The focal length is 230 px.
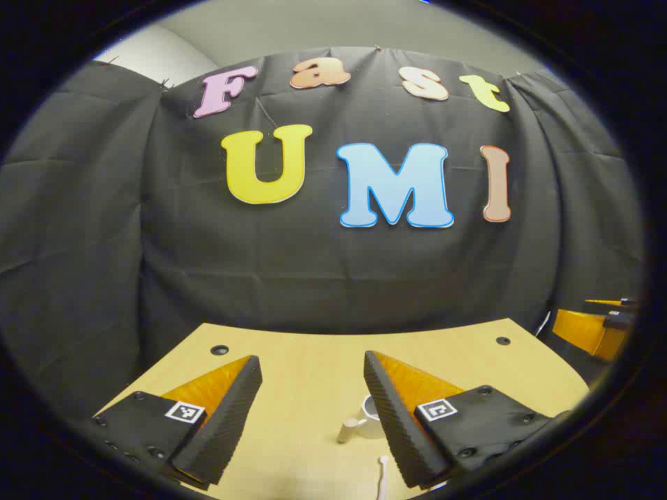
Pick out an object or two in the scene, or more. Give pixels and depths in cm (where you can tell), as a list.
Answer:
- wooden desktop (307,403): 40.6 cm
- white toothbrush (382,482)
- white cup (364,419)

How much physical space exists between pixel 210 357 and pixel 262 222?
1.885 feet

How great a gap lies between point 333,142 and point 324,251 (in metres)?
0.467

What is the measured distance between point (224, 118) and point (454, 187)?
3.270 ft

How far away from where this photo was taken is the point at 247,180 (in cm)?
76.7

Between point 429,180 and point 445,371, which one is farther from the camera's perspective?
point 429,180

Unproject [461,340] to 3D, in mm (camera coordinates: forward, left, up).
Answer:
(628, -463, -353)

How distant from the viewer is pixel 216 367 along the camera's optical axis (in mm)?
499

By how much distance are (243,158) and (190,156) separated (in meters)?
0.282

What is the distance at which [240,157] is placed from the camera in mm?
751

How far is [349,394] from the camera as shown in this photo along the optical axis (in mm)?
441

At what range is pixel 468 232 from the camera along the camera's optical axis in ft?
2.512

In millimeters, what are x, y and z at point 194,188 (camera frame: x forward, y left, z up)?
(771, 575, 301)

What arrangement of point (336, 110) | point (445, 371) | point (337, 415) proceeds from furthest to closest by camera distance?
1. point (336, 110)
2. point (445, 371)
3. point (337, 415)

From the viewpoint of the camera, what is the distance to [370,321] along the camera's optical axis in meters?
0.830

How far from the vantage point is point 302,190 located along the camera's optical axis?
77.8 centimetres

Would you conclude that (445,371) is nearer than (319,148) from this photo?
Yes

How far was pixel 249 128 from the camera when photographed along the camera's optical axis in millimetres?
732
